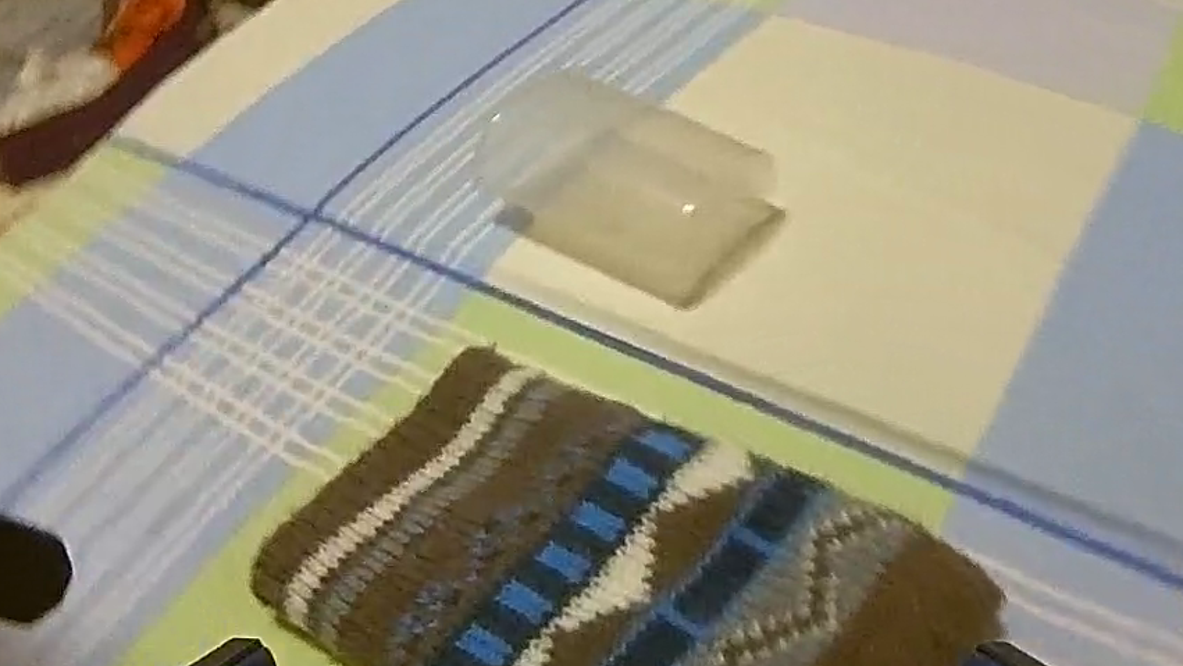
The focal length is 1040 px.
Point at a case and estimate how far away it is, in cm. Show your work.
Position in the image: (622, 196)
Endpoints: (589, 267), (662, 106)
Span in pixels = sqrt((662 - 589)**2 + (267 - 106)**2) = 177 px
Physical span ~ 5.3 cm
Distance from the camera = focal length * physical span / span in pixels = 1040 * 5.3 / 177 = 31.1 cm
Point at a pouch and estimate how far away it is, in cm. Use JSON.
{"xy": [622, 634], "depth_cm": 19.8}
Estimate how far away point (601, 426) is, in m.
0.232
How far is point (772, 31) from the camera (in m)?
0.372
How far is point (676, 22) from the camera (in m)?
0.383
